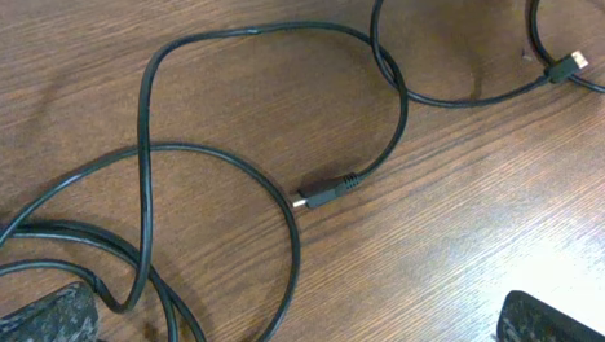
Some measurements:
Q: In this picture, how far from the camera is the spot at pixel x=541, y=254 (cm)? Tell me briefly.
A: About 33.3 cm.
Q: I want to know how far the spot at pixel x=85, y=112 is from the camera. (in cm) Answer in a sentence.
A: It's 28.8 cm away.
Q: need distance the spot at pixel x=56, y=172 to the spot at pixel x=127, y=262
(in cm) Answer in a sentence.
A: The distance is about 7.6 cm.
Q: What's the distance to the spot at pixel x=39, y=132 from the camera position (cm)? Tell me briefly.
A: Approximately 27.8 cm.
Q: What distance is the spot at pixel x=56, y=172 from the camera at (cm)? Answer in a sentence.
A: The camera is 27.4 cm from the spot at pixel x=56, y=172.
